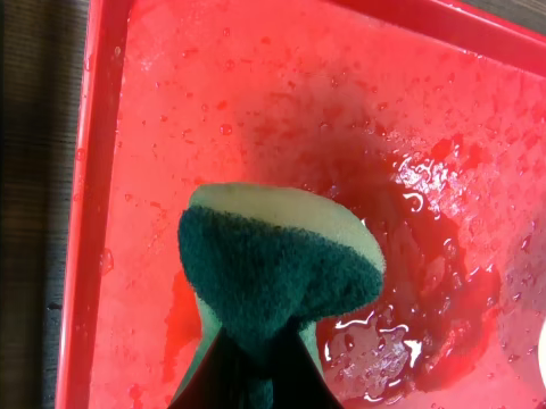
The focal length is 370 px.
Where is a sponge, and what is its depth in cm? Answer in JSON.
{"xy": [283, 261], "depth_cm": 8.1}
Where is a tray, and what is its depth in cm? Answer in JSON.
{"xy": [399, 106], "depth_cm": 20.2}
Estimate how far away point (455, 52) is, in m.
0.20
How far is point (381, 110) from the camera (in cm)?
19.9
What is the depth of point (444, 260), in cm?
24.0
